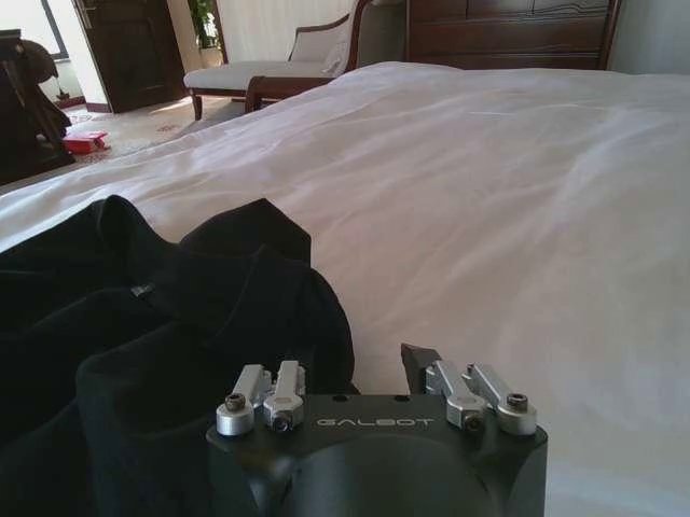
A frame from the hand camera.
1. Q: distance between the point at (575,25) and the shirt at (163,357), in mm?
Somewhere around 2603mm.
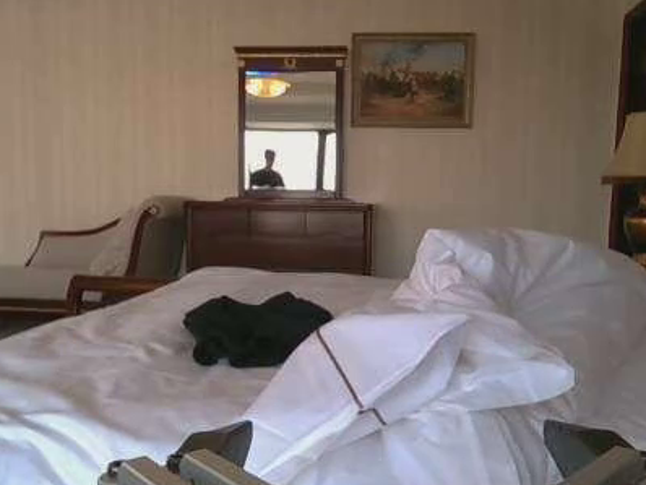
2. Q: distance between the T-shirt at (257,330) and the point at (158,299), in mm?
Somewhere around 683mm.
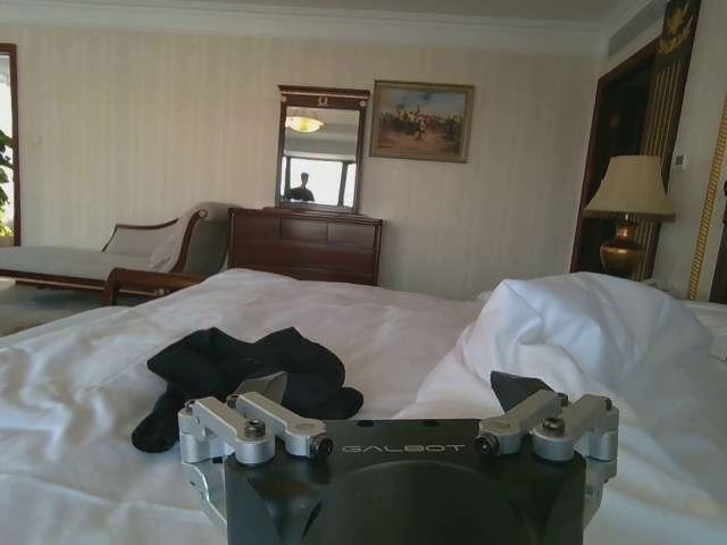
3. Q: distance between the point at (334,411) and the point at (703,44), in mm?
Somewhere around 2674mm.
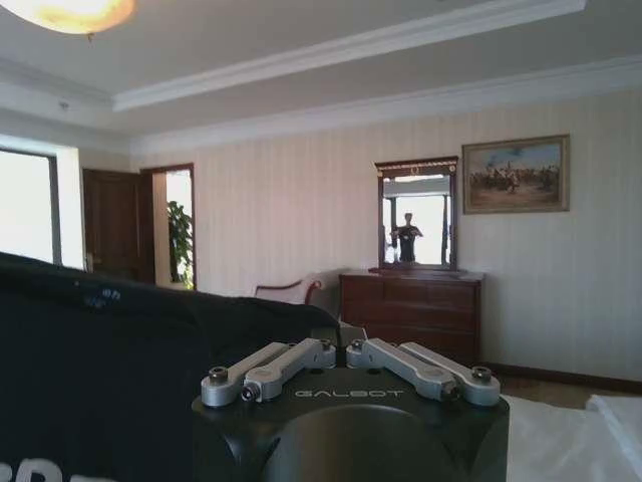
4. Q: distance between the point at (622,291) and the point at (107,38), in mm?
Somewhere around 4063mm.
